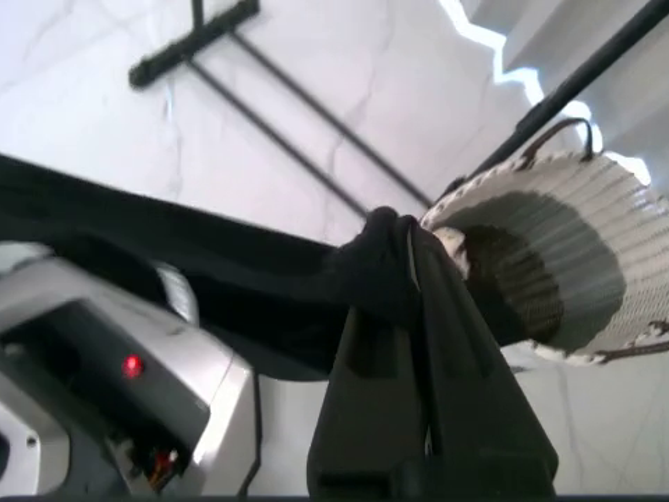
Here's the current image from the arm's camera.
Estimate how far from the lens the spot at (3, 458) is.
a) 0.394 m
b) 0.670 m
a)

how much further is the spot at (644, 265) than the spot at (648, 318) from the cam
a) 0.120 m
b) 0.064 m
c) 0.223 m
a)

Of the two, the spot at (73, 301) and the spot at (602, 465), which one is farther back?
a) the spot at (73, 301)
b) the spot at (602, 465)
b)

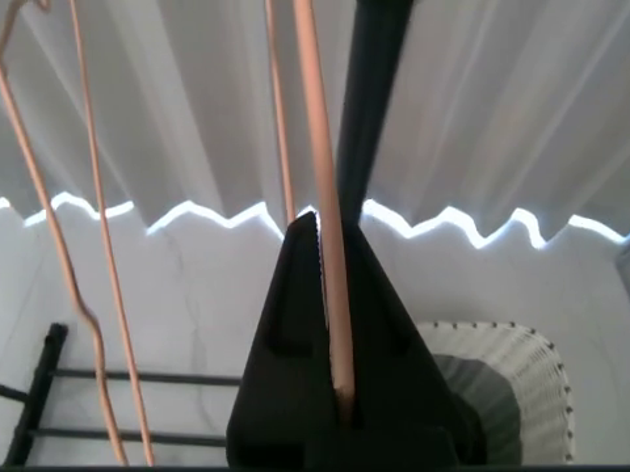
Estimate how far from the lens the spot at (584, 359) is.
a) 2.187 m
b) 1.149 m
b)

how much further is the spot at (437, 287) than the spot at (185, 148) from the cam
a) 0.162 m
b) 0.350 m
a)

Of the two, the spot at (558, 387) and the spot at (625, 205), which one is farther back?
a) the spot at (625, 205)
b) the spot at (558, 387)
a)

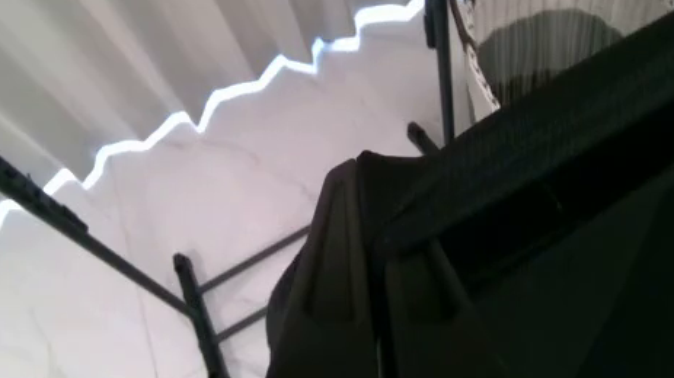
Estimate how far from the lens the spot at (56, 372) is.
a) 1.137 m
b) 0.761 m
a)

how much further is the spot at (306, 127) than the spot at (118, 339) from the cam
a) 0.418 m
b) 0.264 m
b)

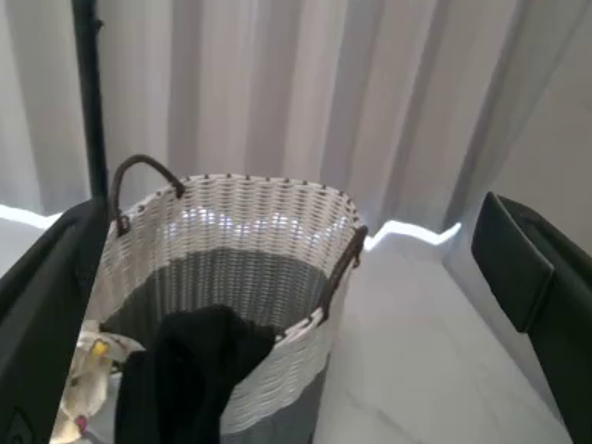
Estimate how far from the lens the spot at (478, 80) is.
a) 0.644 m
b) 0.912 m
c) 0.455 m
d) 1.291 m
d)

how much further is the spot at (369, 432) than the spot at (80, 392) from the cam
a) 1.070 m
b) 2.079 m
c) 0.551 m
c)

